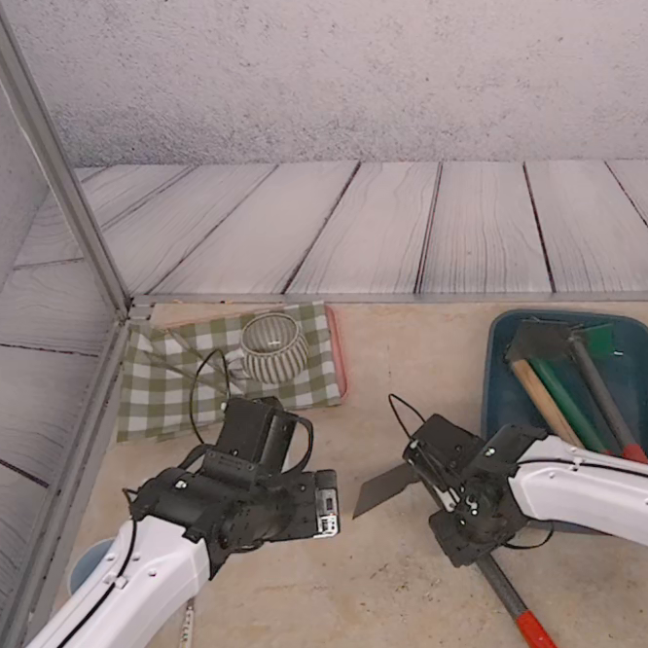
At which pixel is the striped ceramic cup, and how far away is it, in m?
(274, 350), 1.062 m
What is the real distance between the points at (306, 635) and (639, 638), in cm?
39.7
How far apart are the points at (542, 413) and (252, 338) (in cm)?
45.3
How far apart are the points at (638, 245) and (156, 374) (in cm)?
79.4
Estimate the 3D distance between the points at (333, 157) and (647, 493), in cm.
71.1
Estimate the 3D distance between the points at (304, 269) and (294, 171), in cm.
19.4
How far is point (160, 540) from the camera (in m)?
0.534
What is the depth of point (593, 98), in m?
1.005
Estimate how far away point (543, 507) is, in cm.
63.4
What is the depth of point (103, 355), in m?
1.226
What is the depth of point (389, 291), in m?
1.269
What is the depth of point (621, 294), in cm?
126.5
